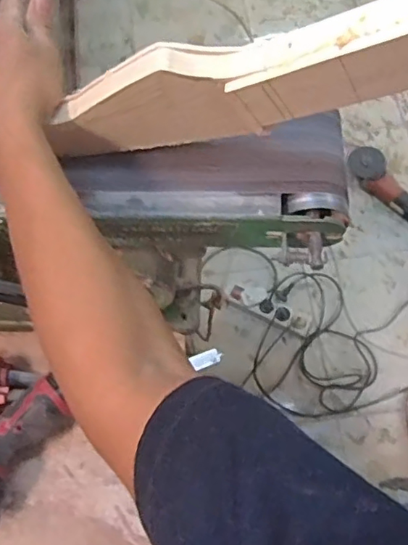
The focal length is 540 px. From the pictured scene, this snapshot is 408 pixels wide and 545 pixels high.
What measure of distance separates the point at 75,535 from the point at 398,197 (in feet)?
3.890

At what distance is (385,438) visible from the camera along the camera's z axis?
4.254 ft

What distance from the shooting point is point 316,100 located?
0.368 metres

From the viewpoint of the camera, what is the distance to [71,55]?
1.821 metres

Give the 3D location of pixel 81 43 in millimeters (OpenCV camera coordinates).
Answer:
(-438, -825, 1861)

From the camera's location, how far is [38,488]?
643mm

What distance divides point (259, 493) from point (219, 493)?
0.76 inches

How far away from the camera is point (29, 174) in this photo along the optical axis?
1.157 ft

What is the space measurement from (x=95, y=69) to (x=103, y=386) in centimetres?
167.5

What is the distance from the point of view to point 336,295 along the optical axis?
1.427 meters

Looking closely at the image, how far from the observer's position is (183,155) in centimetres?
47.8

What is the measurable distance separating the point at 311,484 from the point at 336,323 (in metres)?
1.240

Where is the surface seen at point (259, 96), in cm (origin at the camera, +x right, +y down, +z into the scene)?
(3.8, -12.3, 36.6)

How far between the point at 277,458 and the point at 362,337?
4.062 feet

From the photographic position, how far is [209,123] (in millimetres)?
422

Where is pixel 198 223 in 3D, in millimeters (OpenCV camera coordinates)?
(-5, -45, 465)

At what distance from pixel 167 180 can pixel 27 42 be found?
15.8 centimetres

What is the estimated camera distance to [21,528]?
2.053 feet
